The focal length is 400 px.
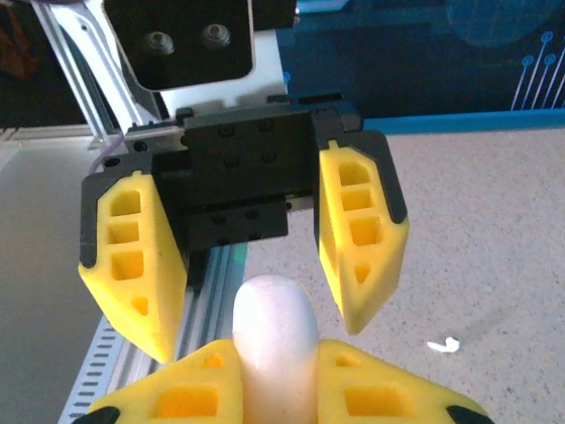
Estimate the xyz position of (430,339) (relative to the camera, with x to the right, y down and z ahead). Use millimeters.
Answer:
(161, 139, 429)

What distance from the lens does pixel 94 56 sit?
424 millimetres

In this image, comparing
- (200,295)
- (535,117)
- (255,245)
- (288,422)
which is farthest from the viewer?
(535,117)

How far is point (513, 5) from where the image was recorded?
64.6cm

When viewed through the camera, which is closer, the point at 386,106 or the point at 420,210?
the point at 420,210

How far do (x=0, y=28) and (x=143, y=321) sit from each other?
2.292 m

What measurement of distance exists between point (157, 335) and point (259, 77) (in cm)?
10.8

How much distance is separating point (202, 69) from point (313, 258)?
0.412 m

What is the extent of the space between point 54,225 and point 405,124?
64.4cm

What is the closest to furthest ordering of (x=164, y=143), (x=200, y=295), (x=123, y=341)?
(x=164, y=143)
(x=123, y=341)
(x=200, y=295)

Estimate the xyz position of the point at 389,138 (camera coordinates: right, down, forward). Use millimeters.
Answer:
(194, -132, 718)

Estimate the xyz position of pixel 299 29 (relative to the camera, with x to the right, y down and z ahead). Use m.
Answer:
(0.028, -0.314, 0.683)

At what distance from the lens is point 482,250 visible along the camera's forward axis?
512 mm

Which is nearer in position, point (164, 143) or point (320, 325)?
point (164, 143)

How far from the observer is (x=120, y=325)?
4.80 inches

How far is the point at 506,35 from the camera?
26.66 inches

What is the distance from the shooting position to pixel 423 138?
0.709 m

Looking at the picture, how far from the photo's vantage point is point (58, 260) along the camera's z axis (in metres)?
0.561

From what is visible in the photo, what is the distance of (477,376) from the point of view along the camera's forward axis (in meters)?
0.396

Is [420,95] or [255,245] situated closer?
[255,245]

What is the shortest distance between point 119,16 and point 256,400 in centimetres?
10.7

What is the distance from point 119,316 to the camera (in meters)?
0.120

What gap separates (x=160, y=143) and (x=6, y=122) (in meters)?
2.360
